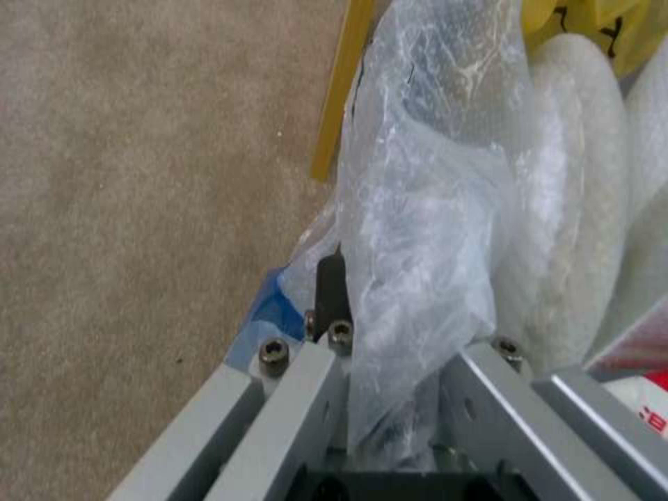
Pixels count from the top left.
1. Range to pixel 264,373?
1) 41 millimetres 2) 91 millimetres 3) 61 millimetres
2
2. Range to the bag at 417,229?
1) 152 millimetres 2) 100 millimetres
2
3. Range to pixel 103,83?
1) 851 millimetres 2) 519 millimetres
2
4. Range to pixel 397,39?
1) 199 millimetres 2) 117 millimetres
2
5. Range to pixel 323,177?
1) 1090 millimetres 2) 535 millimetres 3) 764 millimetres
2
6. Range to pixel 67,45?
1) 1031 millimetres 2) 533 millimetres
2
